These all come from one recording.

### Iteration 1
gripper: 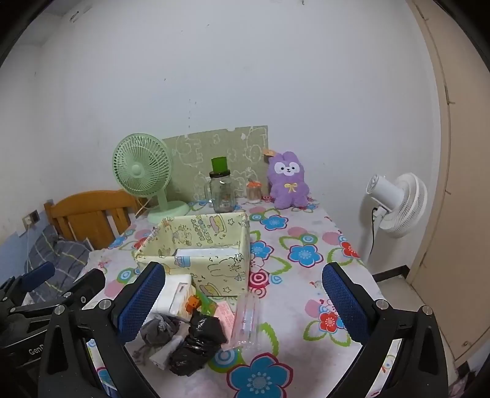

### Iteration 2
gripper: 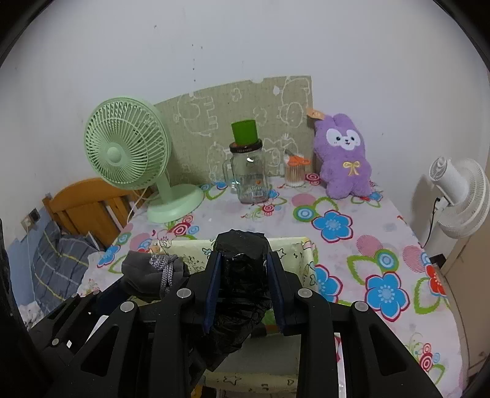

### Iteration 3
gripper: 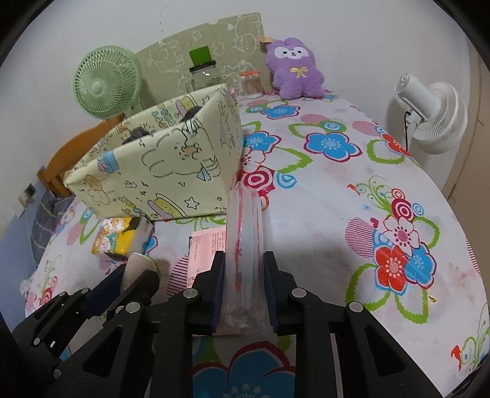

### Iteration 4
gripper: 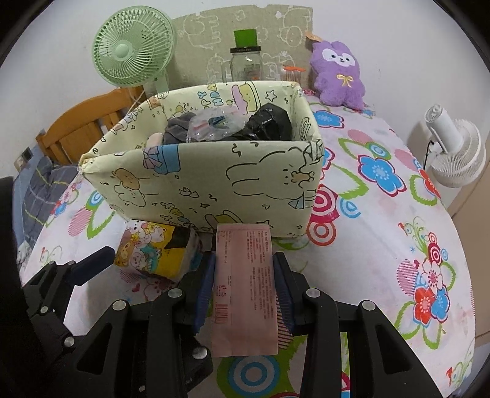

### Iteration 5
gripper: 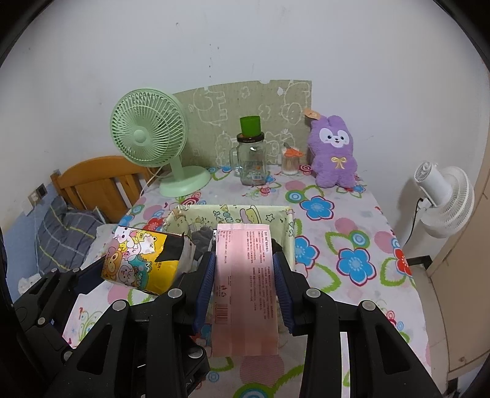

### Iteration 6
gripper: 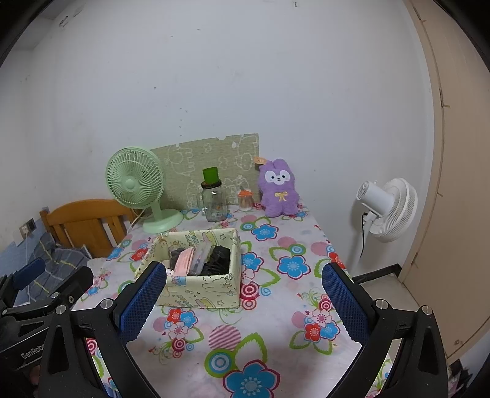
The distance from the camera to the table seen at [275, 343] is 25.9 centimeters.
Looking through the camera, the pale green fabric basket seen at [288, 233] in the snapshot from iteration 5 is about 24.3 centimeters away.
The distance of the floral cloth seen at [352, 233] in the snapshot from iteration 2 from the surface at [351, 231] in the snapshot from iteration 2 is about 0.5 centimeters.
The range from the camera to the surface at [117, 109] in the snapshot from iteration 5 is 33.2 centimeters.
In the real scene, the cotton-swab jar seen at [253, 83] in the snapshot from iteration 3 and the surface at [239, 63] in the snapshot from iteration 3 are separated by 11.3 centimeters, point to point.
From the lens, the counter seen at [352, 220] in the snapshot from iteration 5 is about 37.1 centimeters away.
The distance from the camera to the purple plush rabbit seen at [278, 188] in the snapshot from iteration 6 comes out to 64.4 centimeters.
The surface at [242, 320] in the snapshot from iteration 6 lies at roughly 31.1 centimeters from the camera.
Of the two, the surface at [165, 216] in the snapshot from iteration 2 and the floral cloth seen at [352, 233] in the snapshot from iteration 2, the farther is the surface at [165, 216] in the snapshot from iteration 2.
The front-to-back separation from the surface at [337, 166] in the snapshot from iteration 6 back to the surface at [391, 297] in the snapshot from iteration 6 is 17.7 centimeters.
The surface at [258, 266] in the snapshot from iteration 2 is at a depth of 11.2 centimeters.
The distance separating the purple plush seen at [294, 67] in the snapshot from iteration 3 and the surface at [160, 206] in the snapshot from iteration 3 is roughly 44.4 centimeters.
